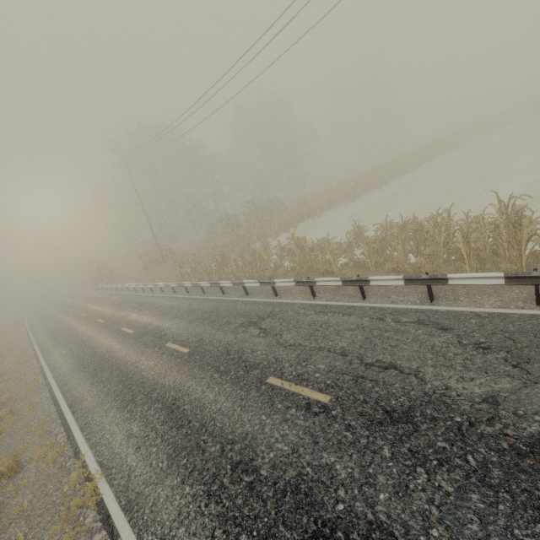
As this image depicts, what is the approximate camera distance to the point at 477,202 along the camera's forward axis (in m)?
15.2

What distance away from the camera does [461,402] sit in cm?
439

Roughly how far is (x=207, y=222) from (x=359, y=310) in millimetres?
29445

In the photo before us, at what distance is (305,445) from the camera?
4.71m

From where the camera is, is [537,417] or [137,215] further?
[137,215]

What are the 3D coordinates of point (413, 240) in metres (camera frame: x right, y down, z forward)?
(5.77, -1.20, 10.82)

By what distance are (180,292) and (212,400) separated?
12856 millimetres

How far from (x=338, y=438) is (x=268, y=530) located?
1.64 meters

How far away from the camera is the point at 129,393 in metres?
8.55

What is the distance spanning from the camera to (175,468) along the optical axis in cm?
537

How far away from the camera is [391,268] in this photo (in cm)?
981

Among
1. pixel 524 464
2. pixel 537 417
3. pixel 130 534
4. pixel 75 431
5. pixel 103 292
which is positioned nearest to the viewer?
pixel 524 464

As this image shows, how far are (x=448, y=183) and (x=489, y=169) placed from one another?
277cm

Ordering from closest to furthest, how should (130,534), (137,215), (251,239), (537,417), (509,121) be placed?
1. (537,417)
2. (130,534)
3. (251,239)
4. (509,121)
5. (137,215)

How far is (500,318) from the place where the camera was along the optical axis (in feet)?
19.0

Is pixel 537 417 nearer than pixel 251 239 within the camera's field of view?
Yes

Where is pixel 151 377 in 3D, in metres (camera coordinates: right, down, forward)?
(-3.91, 3.55, 8.90)

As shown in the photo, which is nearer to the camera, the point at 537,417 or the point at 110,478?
the point at 537,417

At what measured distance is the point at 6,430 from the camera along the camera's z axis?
32.5 ft

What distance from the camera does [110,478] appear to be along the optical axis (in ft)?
19.1
